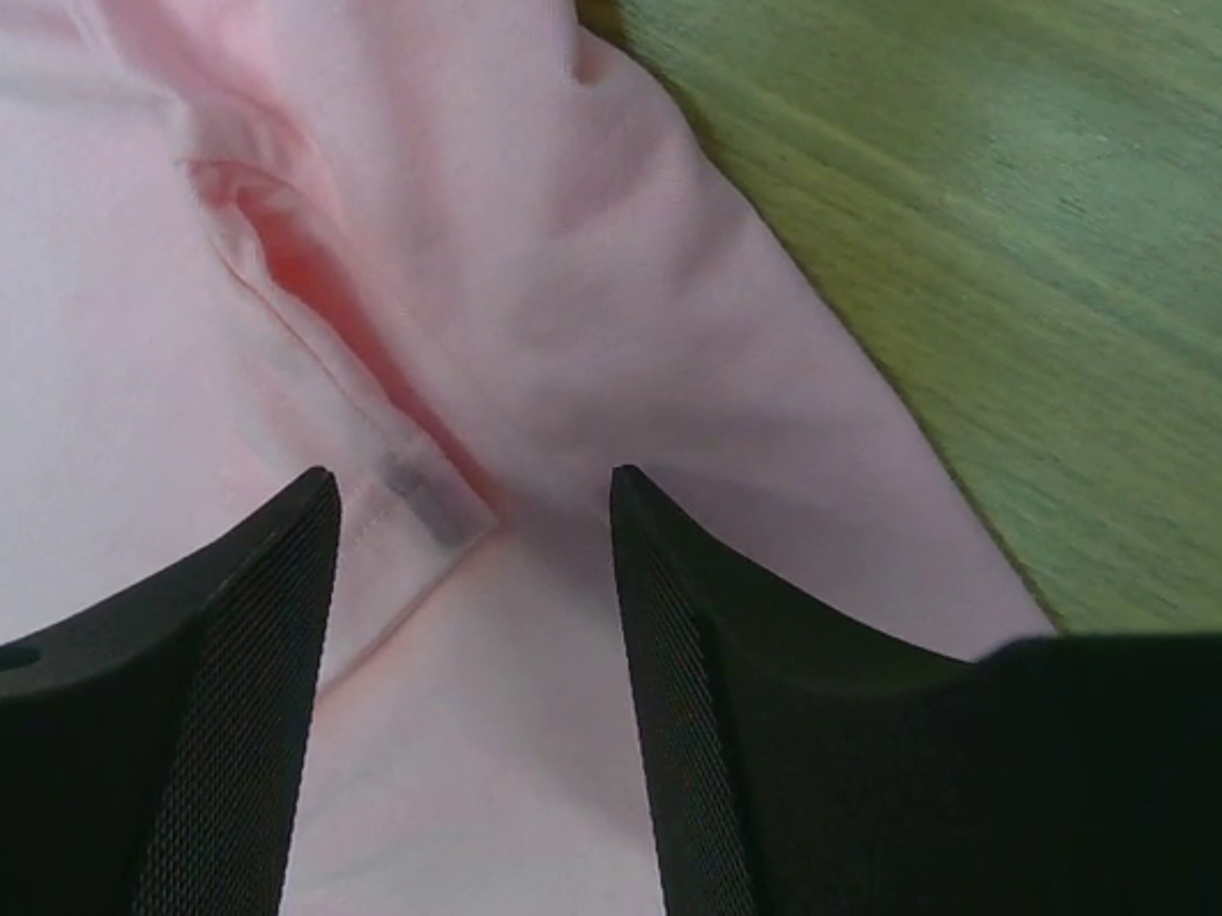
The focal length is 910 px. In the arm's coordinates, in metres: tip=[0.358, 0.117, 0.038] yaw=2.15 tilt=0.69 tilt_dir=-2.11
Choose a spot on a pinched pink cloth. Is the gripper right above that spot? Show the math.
Pinched pink cloth: pixel (210, 162)
Going straight down, the gripper lands at: (501, 459)
Gap right in the picture ≈ -0.053 m
Gap up in the picture ≈ 0.052 m
Picture right, in the arm's axes = (cos(yaw), sin(yaw)) = (cos(2.15), sin(2.15)) = (-0.547, 0.837)
Picture up, in the arm's axes = (-sin(yaw), cos(yaw)) = (-0.837, -0.547)
Move = gap right · picture right + gap up · picture up = -0.053 · (-0.547, 0.837) + 0.052 · (-0.837, -0.547) = (-0.015, -0.073) m
New position = tip + move = (0.358, 0.117) + (-0.015, -0.073) = (0.343, 0.044) m
Length of the move = √((-0.015)² + (-0.073)²) = 0.075 m
Lined up (within 0.02 m)? 0.075 ≥ 0.02, so no
